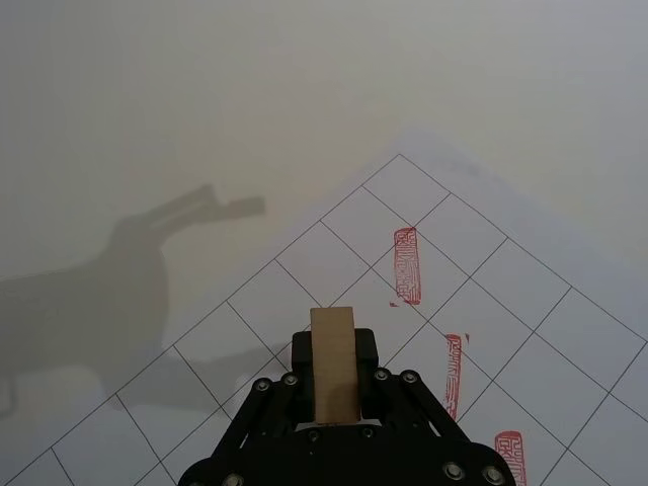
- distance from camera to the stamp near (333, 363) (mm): 160
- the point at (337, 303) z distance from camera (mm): 192
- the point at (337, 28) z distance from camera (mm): 249
